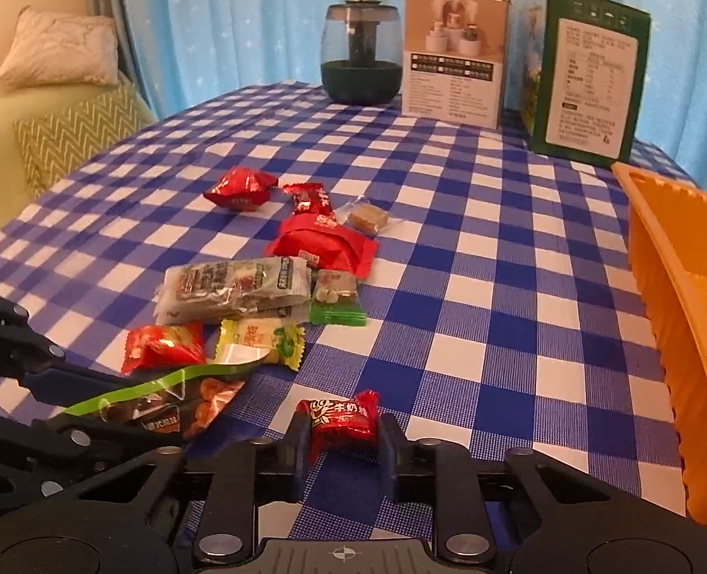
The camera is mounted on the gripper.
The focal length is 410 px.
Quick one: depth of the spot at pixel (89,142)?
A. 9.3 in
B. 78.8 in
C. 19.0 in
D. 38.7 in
D
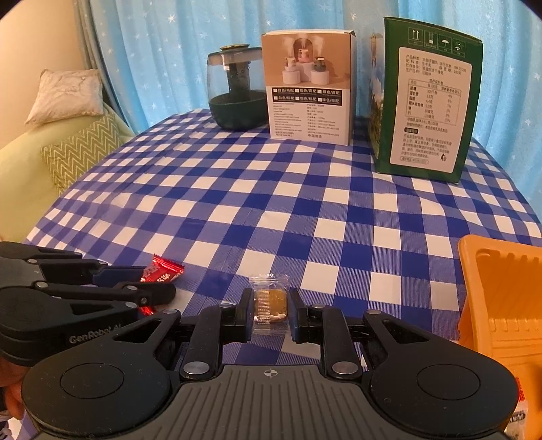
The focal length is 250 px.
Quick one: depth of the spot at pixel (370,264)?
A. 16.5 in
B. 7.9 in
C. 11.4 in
B
